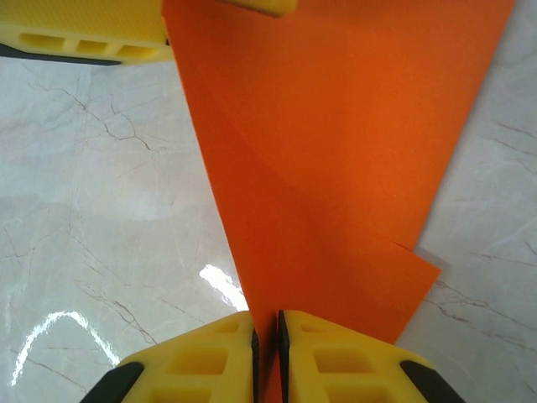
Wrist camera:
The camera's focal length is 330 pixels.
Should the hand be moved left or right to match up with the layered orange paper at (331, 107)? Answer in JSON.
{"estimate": "right"}
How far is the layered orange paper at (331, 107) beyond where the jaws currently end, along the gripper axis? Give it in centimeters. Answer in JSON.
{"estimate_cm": 3.9}
